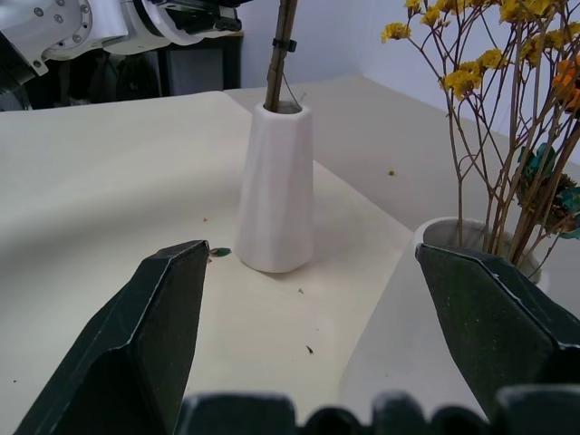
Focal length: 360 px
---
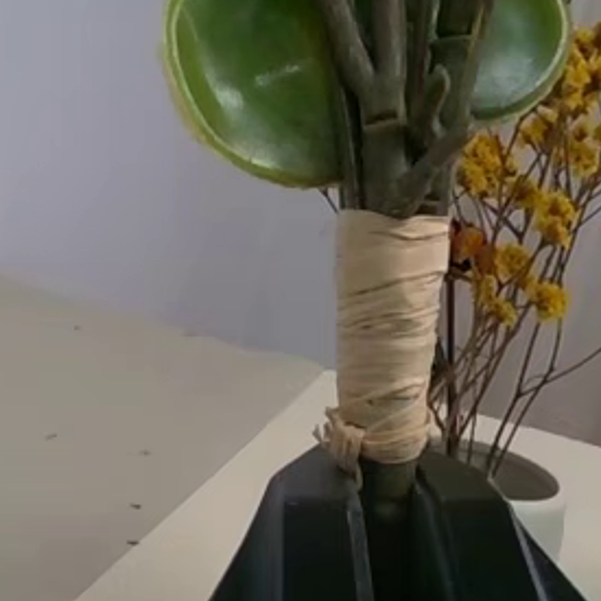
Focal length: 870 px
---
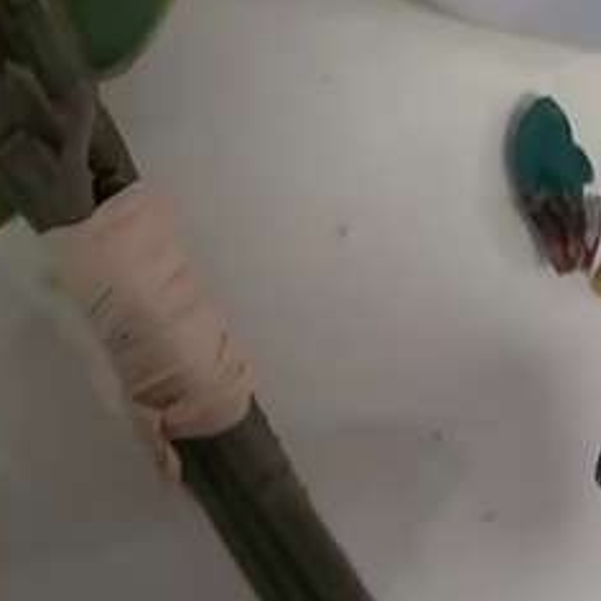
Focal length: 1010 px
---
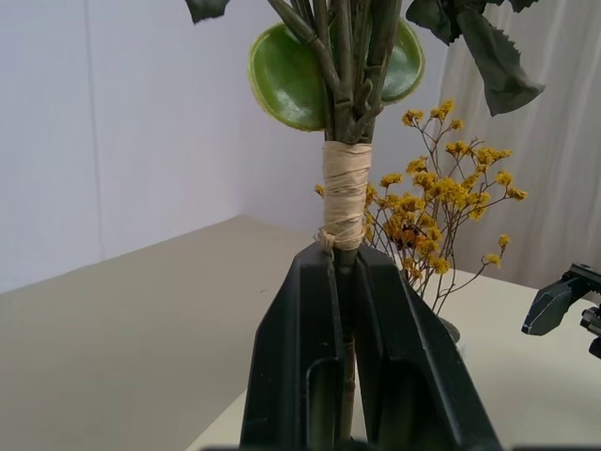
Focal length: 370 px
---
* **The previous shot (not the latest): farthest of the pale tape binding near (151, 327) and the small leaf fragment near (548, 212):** small leaf fragment
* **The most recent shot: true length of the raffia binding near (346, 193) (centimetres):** 2.4
